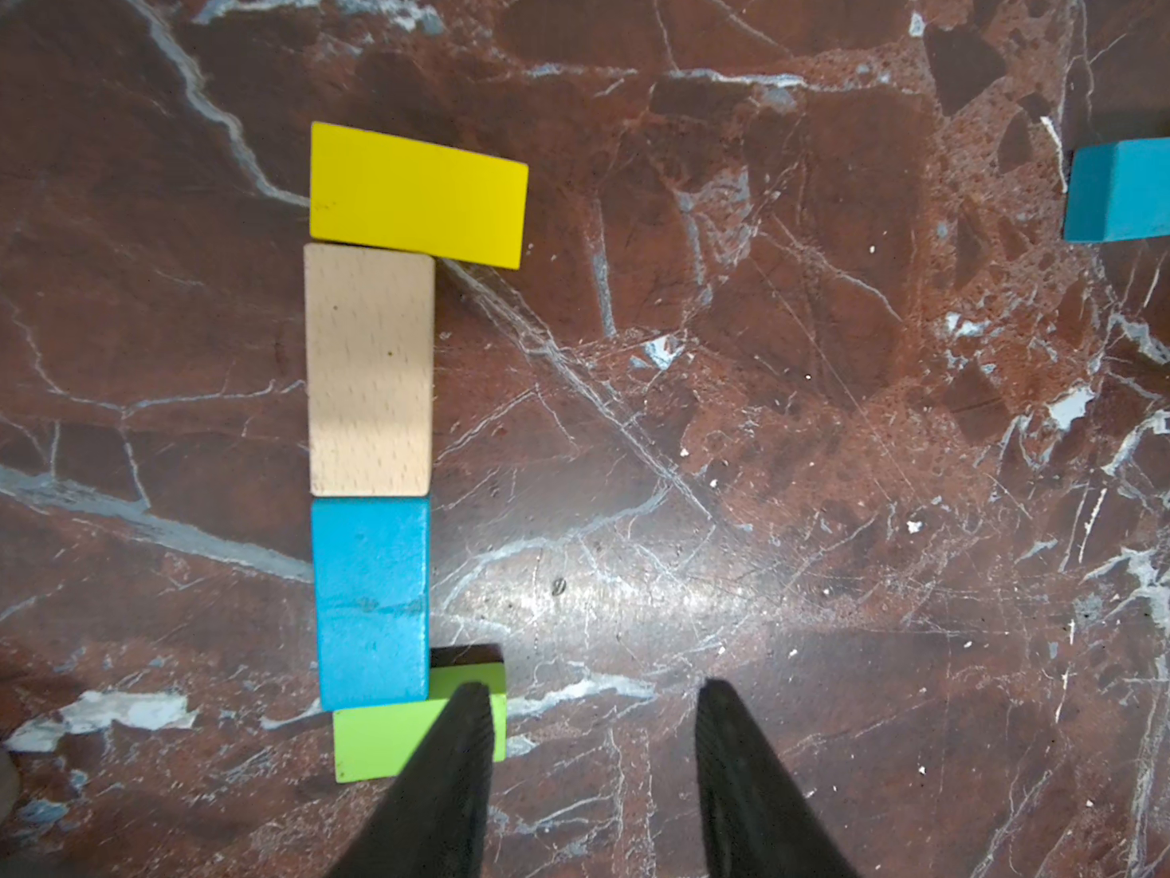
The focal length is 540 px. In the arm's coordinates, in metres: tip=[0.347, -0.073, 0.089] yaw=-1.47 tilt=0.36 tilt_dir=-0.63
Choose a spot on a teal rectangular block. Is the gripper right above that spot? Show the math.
Teal rectangular block: pixel (1154, 187)
Where the gripper would land: (534, 524)
Offset right in the picture ≈ 0.209 m
Offset up in the picture ≈ 0.098 m
Picture right, in the arm's axes = (cos(yaw), sin(yaw)) = (cos(-1.47), sin(-1.47)) = (0.101, -0.995)
Picture up, in the arm's axes = (-sin(yaw), cos(yaw)) = (0.995, 0.101)
Move = offset right × picture right + offset up × picture up = 0.209 × (0.101, -0.995) + 0.098 × (0.995, 0.101) = (0.119, -0.198) m
Target = tip + move = (0.347, -0.073) + (0.119, -0.198) = (0.466, -0.271) m
Length of the move = √(0.119² + (-0.198)²) = 0.231 m
Lined up (within 0.02 m)? 0.231 ≥ 0.02, so no
